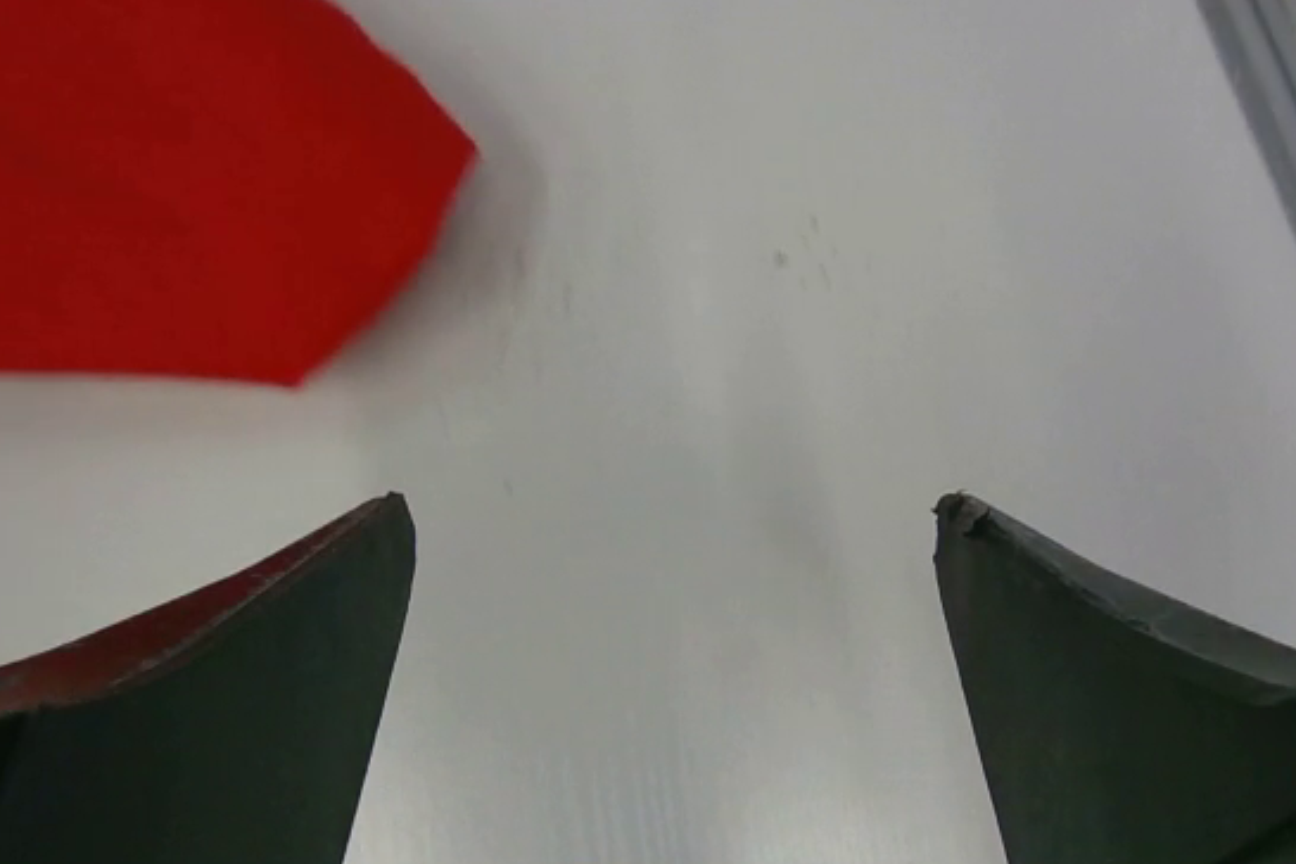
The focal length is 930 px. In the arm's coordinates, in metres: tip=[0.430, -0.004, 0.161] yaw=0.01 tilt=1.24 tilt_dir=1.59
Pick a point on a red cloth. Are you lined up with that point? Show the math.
Red cloth: at (186, 174)
Spot straight below the gripper: (691, 628)
Offset right in the image ≈ -0.152 m
Offset up in the image ≈ 0.130 m
Image right, in the arm's axes = (cos(yaw), sin(yaw)) = (cos(0.01), sin(0.01)) = (1.000, 0.010)
Image up, in the arm's axes = (-sin(yaw), cos(yaw)) = (-0.010, 1.000)
Move = offset right · image right + offset up · image up = -0.152 · (1.000, 0.010) + 0.130 · (-0.010, 1.000) = (-0.153, 0.128) m
New position = tip + move = (0.430, -0.004) + (-0.153, 0.128) = (0.277, 0.124) m
Length of the move = √((-0.153)² + 0.128²) = 0.199 m
Lined up (within 0.02 m)? 0.199 ≥ 0.02, so no
